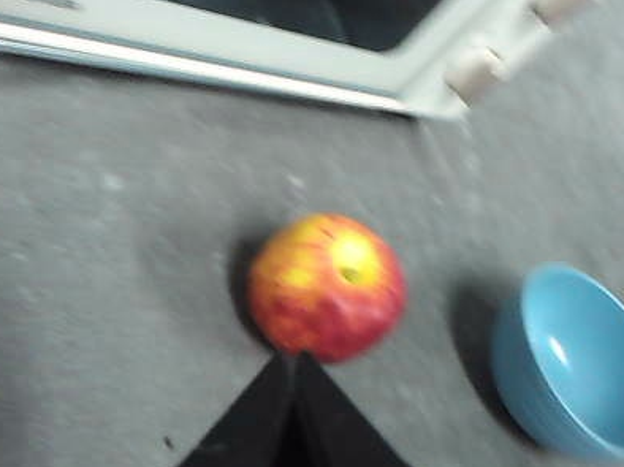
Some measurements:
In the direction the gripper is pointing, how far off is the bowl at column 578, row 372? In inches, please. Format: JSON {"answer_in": 11.8}
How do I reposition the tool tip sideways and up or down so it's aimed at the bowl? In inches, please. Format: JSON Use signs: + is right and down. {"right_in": 7.3, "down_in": 8.0}
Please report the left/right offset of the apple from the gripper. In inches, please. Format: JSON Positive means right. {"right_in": 0.5}
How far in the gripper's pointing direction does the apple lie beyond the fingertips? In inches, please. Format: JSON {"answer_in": 7.5}
